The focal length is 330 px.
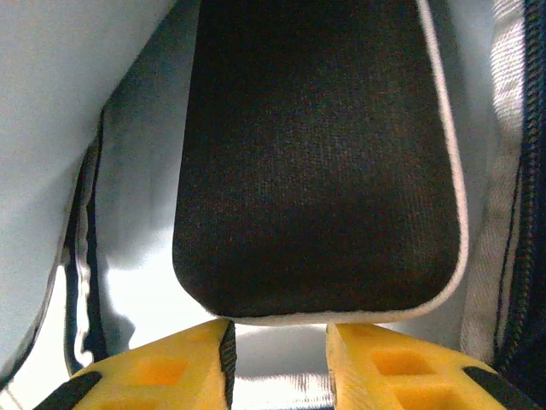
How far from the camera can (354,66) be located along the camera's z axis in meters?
0.104

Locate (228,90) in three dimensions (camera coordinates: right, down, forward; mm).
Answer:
(-17, -40, 116)

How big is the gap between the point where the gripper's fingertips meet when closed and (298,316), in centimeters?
1.2

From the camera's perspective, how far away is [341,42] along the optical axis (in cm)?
10.8

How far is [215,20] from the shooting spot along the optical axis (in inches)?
5.03

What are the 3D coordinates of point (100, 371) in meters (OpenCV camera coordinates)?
(-0.034, 0.032, 0.063)

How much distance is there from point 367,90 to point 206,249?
0.218ft

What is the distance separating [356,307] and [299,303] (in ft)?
0.047

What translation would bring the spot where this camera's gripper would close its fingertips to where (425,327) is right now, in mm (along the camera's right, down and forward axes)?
(51, 8, 23)

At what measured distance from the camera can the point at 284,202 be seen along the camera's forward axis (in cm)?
9.4

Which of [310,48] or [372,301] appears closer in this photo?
[372,301]

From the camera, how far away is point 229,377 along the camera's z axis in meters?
0.085

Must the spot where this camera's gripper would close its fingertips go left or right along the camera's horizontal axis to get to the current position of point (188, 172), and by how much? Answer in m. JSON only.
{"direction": "left", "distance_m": 0.029}

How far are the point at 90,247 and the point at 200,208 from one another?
4.29 inches

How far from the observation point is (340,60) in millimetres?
106

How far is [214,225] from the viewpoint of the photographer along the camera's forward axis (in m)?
0.097

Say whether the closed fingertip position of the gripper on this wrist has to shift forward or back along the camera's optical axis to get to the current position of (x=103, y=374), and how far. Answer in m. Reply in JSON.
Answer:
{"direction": "back", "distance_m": 0.031}

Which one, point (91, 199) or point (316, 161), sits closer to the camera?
point (316, 161)

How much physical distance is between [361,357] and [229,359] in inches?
1.39

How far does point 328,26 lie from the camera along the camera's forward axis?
0.111 meters

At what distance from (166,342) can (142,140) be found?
0.115 meters

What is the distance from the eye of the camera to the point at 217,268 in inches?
3.64

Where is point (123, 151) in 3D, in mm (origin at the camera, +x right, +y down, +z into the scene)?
(-77, -27, 168)

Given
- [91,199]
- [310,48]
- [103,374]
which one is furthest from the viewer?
[91,199]

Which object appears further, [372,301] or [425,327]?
[425,327]

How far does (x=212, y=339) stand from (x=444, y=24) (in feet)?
0.386

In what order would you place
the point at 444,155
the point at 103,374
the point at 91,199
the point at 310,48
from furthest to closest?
the point at 91,199 → the point at 310,48 → the point at 444,155 → the point at 103,374
